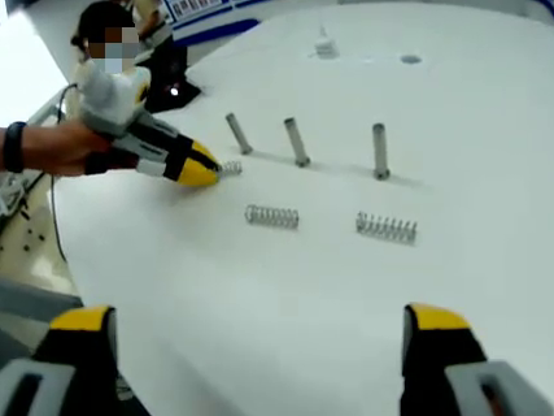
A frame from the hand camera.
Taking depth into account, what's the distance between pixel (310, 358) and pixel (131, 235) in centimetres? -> 26.2
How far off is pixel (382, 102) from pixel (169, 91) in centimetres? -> 46.1
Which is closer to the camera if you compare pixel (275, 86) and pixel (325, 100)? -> pixel (325, 100)
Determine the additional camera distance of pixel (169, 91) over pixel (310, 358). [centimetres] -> 37.5
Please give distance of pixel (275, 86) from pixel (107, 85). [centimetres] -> 32.1
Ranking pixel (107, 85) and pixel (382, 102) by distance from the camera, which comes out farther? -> pixel (382, 102)
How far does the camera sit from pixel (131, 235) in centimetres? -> 31.3
